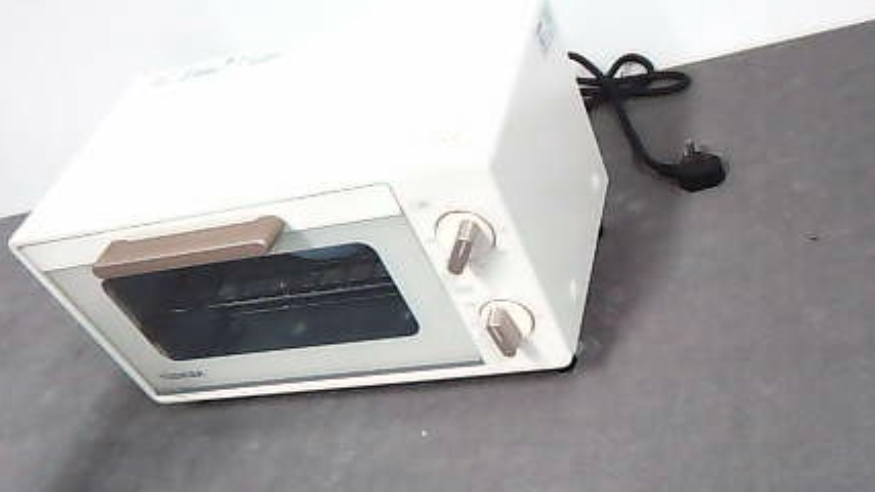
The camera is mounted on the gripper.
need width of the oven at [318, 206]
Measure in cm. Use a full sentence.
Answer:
Width-wise, the oven at [318, 206] comes in at 25.1 cm.
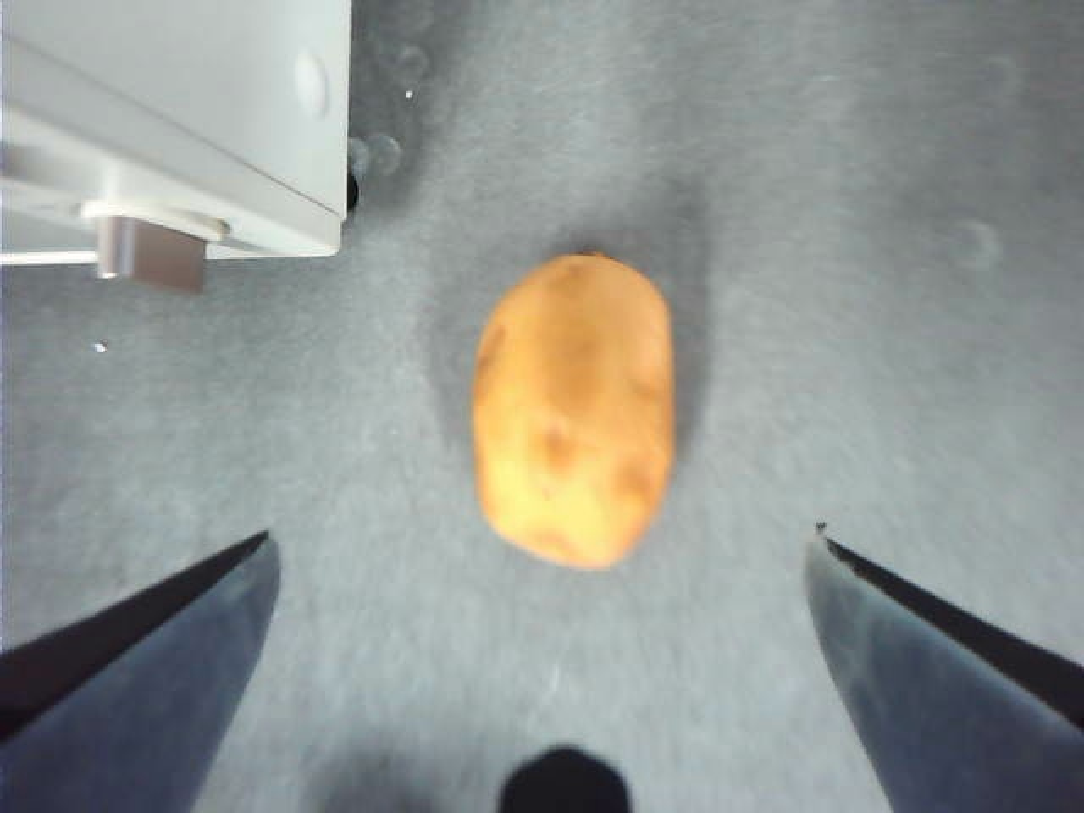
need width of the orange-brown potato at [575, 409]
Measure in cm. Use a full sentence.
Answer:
Width-wise, the orange-brown potato at [575, 409] comes in at 6.2 cm.
